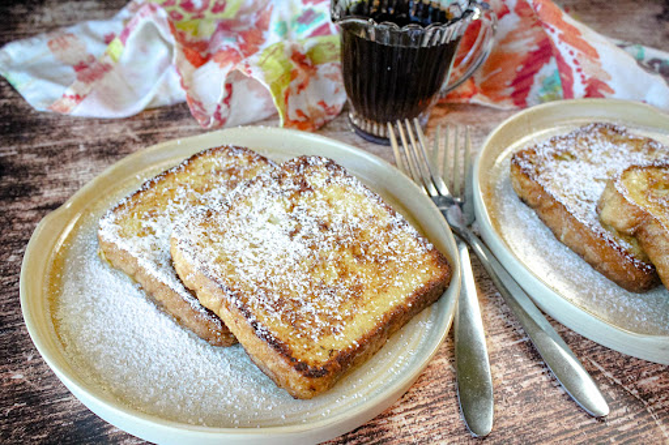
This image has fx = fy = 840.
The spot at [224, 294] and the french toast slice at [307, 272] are 4.3 cm apart.
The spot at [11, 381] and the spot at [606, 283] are 30.5 cm apart.
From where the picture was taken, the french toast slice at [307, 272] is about 41.2 cm away.
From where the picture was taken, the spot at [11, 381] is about 39.7 cm away.
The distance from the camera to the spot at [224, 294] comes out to 39.6 cm.
